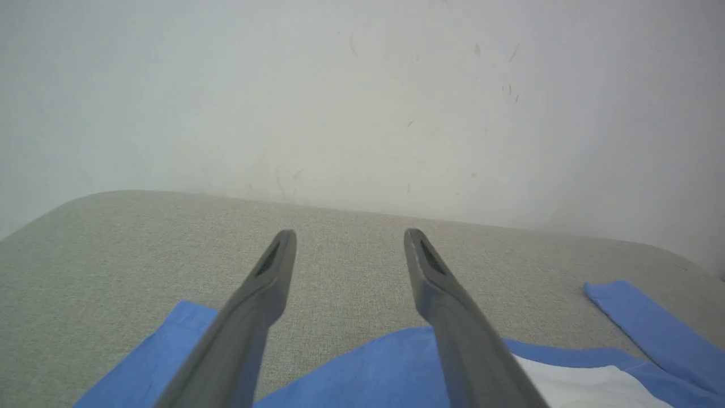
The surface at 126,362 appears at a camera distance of 18.9 cm.
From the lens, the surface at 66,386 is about 17.4 cm away.
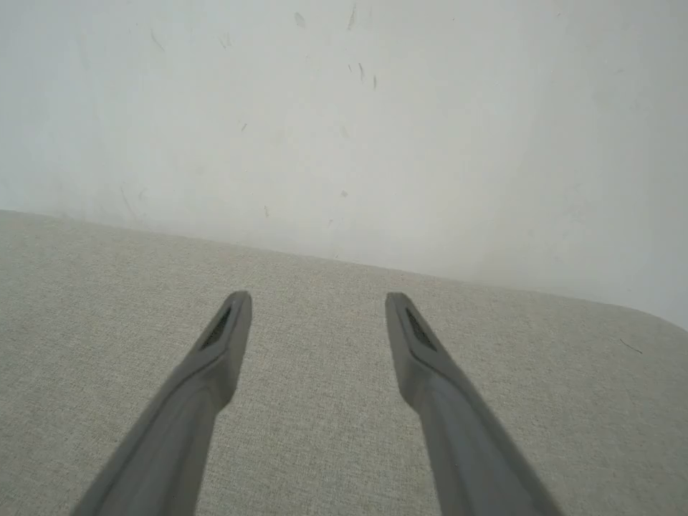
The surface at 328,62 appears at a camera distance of 44.0 cm.
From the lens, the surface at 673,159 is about 43.8 cm away.
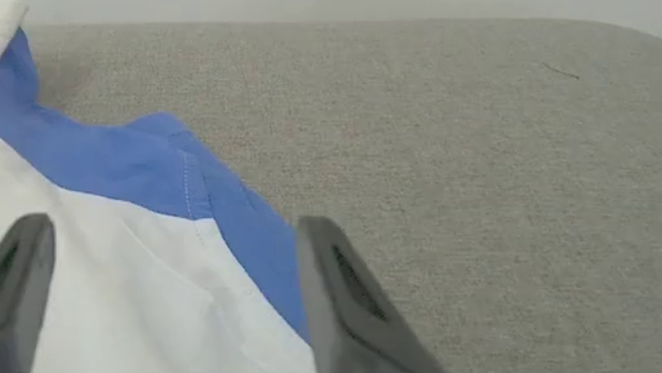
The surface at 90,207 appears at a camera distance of 24.7 cm.
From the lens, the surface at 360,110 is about 34.5 cm away.
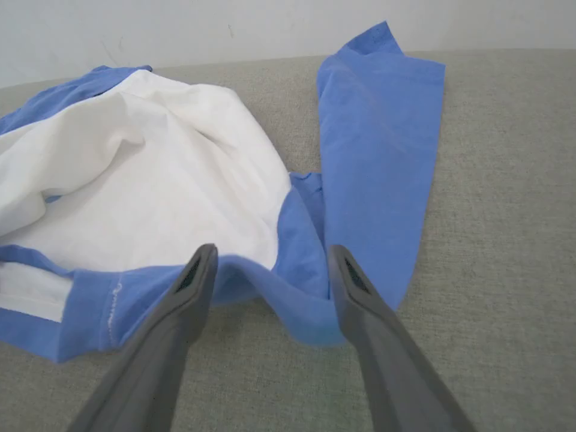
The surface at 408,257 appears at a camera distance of 16.6 cm.
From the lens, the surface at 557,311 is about 14.7 cm away.
